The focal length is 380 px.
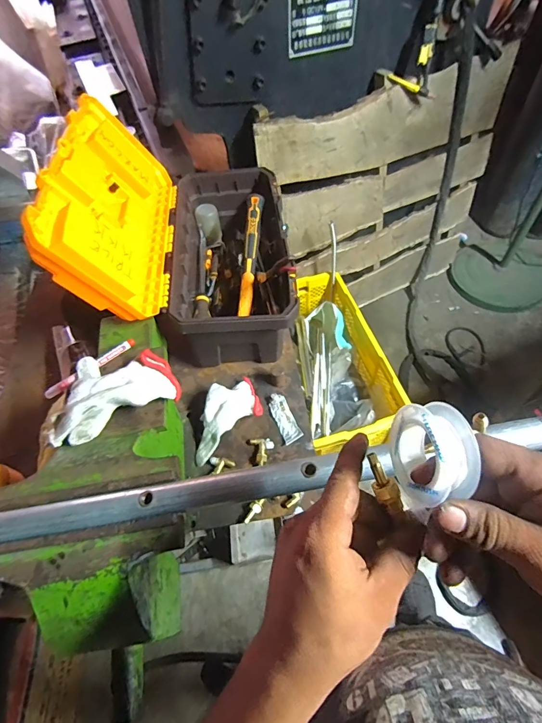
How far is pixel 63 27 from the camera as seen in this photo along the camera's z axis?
200.4 centimetres

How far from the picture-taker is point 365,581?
0.754 ft

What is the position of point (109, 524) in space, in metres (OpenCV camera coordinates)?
(-0.155, 0.157, 0.367)

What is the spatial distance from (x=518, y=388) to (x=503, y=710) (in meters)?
1.60

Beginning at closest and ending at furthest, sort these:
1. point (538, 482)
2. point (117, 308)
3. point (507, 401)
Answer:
1. point (538, 482)
2. point (117, 308)
3. point (507, 401)

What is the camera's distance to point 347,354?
138.4 centimetres

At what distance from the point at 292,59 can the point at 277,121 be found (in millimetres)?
159

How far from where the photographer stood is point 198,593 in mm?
1179

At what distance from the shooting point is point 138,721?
3.354ft

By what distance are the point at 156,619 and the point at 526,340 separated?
1.86m

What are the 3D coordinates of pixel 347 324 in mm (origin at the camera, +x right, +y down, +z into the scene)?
(294, -142, 1475)

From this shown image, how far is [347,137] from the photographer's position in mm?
1215

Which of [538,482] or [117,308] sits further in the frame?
[117,308]

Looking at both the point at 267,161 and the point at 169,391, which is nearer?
the point at 169,391

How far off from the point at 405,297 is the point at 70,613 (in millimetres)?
1782

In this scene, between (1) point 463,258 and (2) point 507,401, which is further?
(1) point 463,258

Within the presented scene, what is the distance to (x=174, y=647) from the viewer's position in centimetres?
111.9

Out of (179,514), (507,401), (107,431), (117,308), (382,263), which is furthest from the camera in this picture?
(382,263)

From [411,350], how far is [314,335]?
495 mm

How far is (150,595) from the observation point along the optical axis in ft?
1.32

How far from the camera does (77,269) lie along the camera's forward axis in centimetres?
50.4

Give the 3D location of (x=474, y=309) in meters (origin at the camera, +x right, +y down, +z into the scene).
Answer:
(0.970, -0.246, 1.822)

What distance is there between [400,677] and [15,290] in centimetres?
142.6
